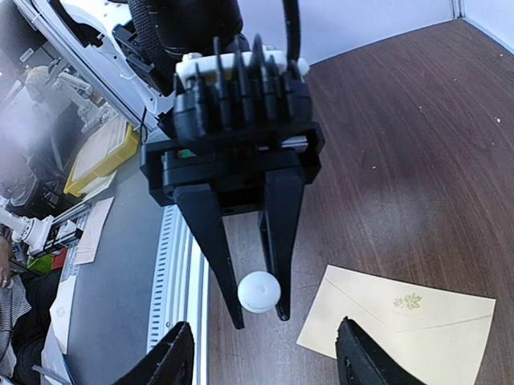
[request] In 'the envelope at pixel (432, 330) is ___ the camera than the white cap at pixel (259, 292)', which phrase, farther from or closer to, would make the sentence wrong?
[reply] closer to
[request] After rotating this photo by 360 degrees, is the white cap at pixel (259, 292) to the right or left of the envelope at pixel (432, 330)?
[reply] left
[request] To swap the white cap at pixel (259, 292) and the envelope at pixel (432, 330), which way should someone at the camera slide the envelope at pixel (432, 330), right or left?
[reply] left
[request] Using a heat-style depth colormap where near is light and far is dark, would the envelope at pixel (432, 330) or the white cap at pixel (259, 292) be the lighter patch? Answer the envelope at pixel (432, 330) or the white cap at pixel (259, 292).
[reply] the white cap
